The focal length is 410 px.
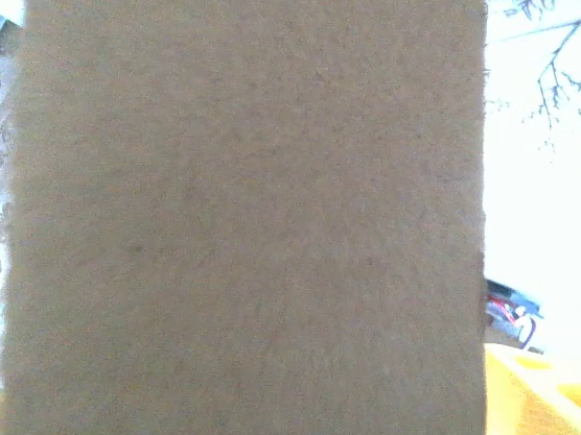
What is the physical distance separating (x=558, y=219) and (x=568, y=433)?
12.4 cm

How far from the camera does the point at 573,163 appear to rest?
0.356 feet

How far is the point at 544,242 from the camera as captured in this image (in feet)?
0.640

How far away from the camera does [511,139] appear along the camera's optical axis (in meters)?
0.115

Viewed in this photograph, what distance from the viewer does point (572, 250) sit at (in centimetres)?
18.3

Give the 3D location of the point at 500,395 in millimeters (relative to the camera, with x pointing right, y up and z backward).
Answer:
(39, -33, -74)

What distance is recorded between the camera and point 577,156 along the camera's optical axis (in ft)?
0.342

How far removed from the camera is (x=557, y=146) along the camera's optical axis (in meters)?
0.105

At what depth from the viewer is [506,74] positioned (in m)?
0.088

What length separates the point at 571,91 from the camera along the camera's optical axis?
0.267ft

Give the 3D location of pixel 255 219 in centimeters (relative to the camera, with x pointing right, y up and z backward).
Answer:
(-0.4, 0.0, -5.0)

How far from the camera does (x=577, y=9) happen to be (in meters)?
0.062

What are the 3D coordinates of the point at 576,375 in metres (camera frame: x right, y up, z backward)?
(0.052, -0.029, -0.071)
